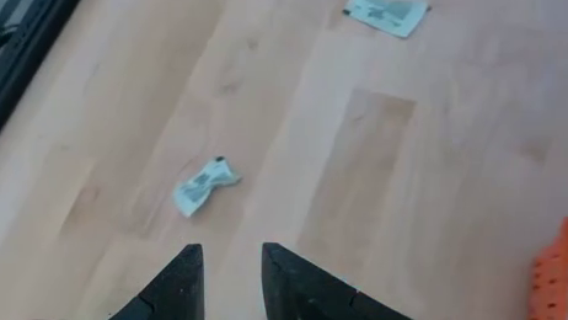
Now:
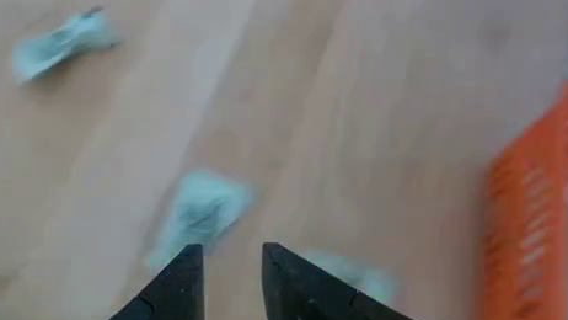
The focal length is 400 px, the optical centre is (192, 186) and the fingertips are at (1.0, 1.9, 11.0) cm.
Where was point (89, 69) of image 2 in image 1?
[223, 202]
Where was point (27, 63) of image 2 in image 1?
[183, 202]
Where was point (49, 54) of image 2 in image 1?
[197, 196]
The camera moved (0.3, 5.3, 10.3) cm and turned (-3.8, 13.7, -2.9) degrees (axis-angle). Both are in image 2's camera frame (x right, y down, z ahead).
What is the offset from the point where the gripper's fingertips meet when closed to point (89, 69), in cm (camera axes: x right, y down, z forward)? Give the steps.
Same point in image 1: (223, 202)
Lens distortion: small
Corrected for the turn = (223, 202) rotated by (3.8, -13.7, 2.9) degrees = (127, 174)
Parallax in y = 174 − 69 = 105 px
Pixels from centre = 174 − 186 = -12 px
Depth = (focal length × move down − pixels from centre × move ahead) / parallax = (400 × 5.3 − (-12) × 10.3) / 105 = (2120 − (-123.6)) / 105 = 2243.6 / 105 = 21.4 cm
Right of the camera = (x − centre x) × depth / focal length = (89 − 192) × 21.4 / 400 = -5.5 cm
Down from the camera = (y − centre y) × depth / focal length = (69 − 186) × 21.4 / 400 = -6.3 cm
Offset = (right, down, depth) − fingertips = (-5.5, -6.3, 21.4) − (1.0, 1.9, 11.0) = (-6.5, -8.2, 10.4) cm
Between the fingers? no
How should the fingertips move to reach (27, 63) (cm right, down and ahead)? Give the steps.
Same point in image 1: (183, 202)
Lens distortion: small
Corrected for the turn = (183, 202) rotated by (3.8, -13.7, 2.9) degrees = (85, 172)
Parallax in y = 172 − 63 = 109 px
Pixels from centre = 172 − 186 = -14 px
Depth = (focal length × move down − pixels from centre × move ahead) / parallax = (400 × 5.3 − (-14) × 10.3) / 109 = (2120 − (-144.2)) / 109 = 2264.2 / 109 = 20.8 cm
Right of the camera = (x − centre x) × depth / focal length = (27 − 192) × 20.8 / 400 = -8.6 cm
Down from the camera = (y − centre y) × depth / focal length = (63 − 186) × 20.8 / 400 = -6.4 cm
Offset = (right, down, depth) − fingertips = (-8.6, -6.4, 20.8) − (1.0, 1.9, 11.0) = (-9.6, -8.3, 9.8) cm
Between the fingers? no
